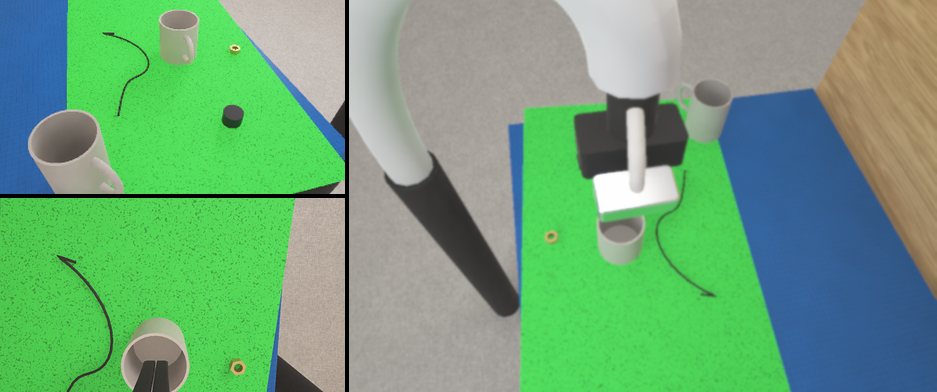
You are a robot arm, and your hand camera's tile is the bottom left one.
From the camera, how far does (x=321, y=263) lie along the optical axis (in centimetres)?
108.0

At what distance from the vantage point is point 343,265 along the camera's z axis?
1.083 metres

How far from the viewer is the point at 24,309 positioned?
32.4 centimetres

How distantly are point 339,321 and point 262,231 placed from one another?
1050 mm

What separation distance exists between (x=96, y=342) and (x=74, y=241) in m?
0.139

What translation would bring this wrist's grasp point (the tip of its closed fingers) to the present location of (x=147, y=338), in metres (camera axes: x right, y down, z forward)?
(-0.024, 0.017, 0.183)

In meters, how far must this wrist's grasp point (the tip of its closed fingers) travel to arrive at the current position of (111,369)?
0.216

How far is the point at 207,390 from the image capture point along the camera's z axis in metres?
0.343

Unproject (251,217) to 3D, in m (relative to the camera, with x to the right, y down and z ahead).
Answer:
(0.104, -0.102, 0.315)

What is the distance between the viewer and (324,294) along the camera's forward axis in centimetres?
109.7

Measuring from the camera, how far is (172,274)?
1.055 ft

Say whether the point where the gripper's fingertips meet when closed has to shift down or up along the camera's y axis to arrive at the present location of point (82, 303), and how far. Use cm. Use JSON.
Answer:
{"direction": "up", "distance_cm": 3.0}

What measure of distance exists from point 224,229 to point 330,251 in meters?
0.997

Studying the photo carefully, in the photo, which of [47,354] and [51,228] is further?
[47,354]

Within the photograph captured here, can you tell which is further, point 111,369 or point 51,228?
point 111,369

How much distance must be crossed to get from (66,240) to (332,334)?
1226mm

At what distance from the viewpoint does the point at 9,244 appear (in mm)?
313

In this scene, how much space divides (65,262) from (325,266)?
113.4 centimetres

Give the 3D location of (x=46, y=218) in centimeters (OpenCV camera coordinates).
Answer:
(-16.3, -9.8, 31.0)

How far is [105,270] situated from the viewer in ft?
1.048

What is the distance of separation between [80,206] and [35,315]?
15.7 cm

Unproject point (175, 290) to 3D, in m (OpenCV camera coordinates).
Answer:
(0.003, -0.005, 0.324)

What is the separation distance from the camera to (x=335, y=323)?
3.657 feet
